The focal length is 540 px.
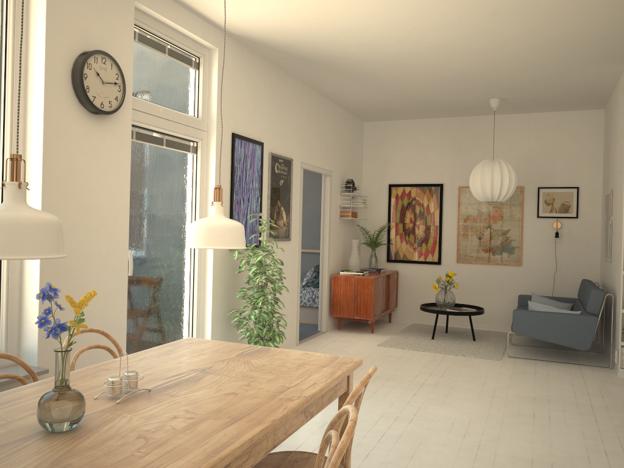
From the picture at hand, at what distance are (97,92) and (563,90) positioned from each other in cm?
498

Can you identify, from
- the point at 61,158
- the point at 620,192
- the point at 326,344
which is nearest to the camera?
the point at 61,158

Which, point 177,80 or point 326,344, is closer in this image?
point 177,80

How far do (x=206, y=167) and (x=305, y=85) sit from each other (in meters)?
2.09

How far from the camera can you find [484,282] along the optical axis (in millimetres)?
7339

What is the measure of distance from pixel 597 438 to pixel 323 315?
12.2 feet

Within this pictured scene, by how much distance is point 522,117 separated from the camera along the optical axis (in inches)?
282

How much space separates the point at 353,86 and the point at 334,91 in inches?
12.8

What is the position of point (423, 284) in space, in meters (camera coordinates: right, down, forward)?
(1.59, 0.77, 7.66)

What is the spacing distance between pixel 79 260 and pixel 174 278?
3.51ft

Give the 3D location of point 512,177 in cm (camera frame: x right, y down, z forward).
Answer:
(232, -61, 624)

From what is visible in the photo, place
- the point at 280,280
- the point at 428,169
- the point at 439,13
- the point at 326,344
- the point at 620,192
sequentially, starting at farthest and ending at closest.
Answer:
the point at 428,169, the point at 326,344, the point at 620,192, the point at 280,280, the point at 439,13

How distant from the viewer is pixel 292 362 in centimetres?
220

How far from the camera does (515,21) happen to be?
13.3 feet

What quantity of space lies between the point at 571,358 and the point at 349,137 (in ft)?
12.7

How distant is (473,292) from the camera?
24.3 ft

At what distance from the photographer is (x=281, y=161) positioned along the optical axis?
5.49 metres

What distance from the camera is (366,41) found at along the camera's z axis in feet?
15.0

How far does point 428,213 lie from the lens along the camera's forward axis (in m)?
7.63

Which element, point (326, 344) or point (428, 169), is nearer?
point (326, 344)

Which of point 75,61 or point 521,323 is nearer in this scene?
point 75,61

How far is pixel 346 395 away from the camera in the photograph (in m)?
2.19

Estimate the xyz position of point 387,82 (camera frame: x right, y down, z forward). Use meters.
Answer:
(0.82, -1.59, 5.83)
